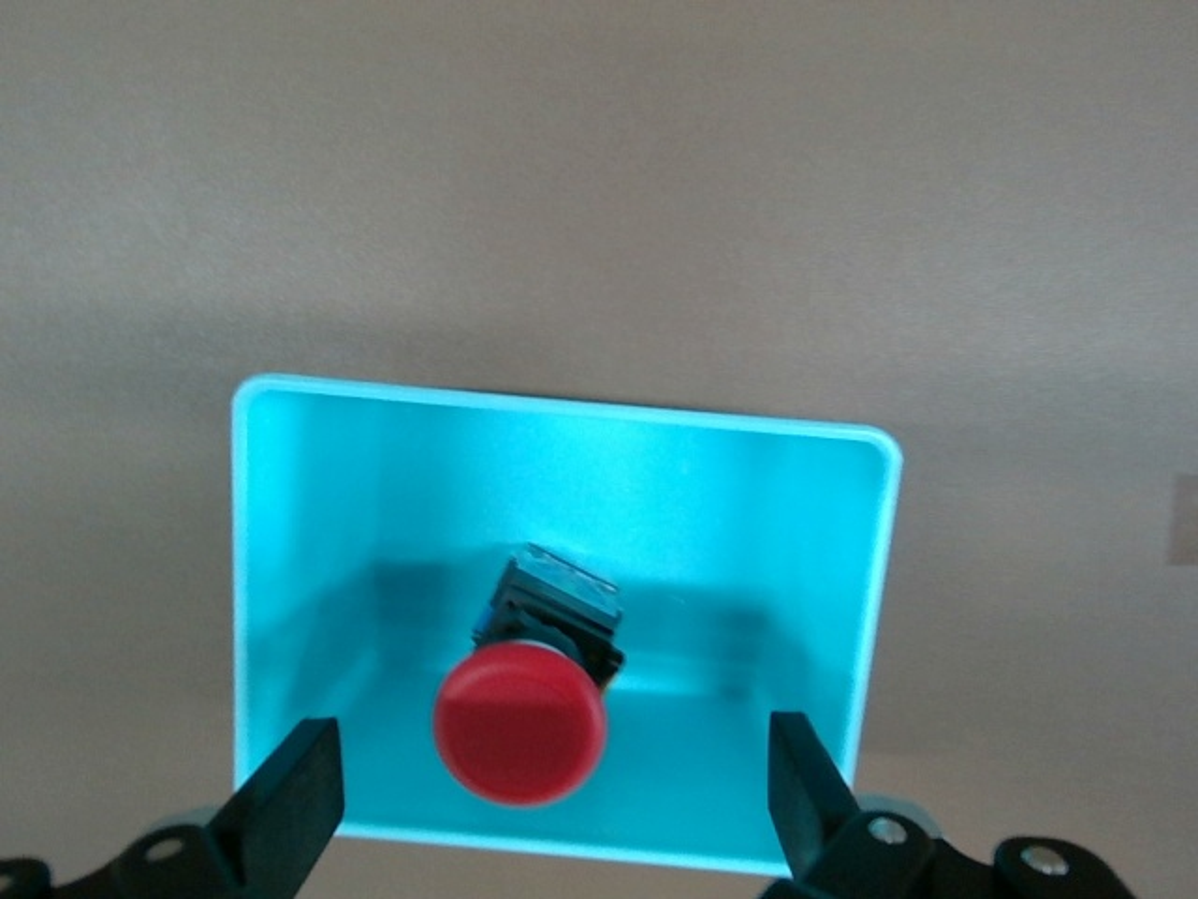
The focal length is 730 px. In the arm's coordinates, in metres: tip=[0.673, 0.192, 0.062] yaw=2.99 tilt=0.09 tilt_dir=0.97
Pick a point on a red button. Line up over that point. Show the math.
Red button: pixel (517, 716)
Spot straight below the gripper: (559, 732)
Gap right in the picture ~ -0.008 m
Gap up in the picture ~ 0.009 m
Picture right, in the arm's axes = (cos(yaw), sin(yaw)) = (cos(2.99), sin(2.99)) = (-0.989, 0.151)
Picture up, in the arm's axes = (-sin(yaw), cos(yaw)) = (-0.151, -0.989)
Move = gap right * picture right + gap up * picture up = -0.008 * (-0.989, 0.151) + 0.009 * (-0.151, -0.989) = (0.007, -0.010) m
Goal = tip + move = (0.673, 0.192) + (0.007, -0.010) = (0.680, 0.182) m
Distance to move = sqrt(0.007**2 + (-0.010)**2) = 0.012 m
Lined up before moving (within 0.02 m)? 0.012 < 0.02, so yes
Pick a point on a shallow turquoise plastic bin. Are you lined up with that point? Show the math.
Shallow turquoise plastic bin: pixel (384, 501)
Spot straight below the gripper: (559, 732)
Gap right in the picture ~ -0.061 m
Gap up in the picture ~ 0.038 m
Picture right, in the arm's axes = (cos(yaw), sin(yaw)) = (cos(2.99), sin(2.99)) = (-0.989, 0.151)
Picture up, in the arm's axes = (-sin(yaw), cos(yaw)) = (-0.151, -0.989)
Move = gap right * picture right + gap up * picture up = -0.061 * (-0.989, 0.151) + 0.038 * (-0.151, -0.989) = (0.055, -0.047) m
Goal = tip + move = (0.673, 0.192) + (0.055, -0.047) = (0.728, 0.145) m
Distance to move = sqrt(0.055**2 + (-0.047)**2) = 0.072 m
Lined up (within 0.02 m)? 0.072 >= 0.02, so no
